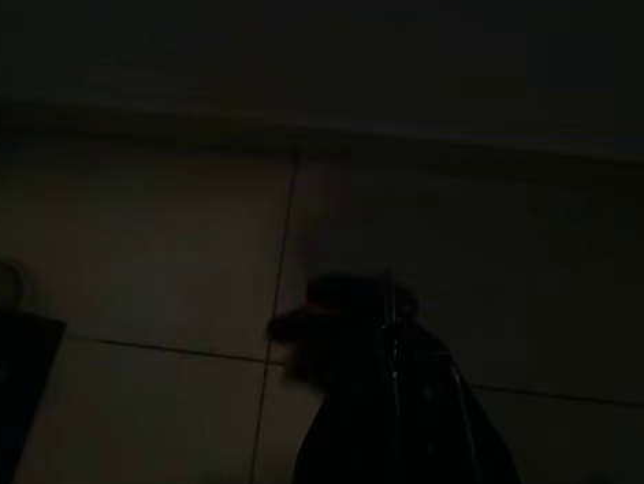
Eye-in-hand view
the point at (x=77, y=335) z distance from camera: 681 millimeters
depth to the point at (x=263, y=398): 634 millimeters
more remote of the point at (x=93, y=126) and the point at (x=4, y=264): The point at (x=93, y=126)
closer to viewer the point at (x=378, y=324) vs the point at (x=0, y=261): The point at (x=378, y=324)
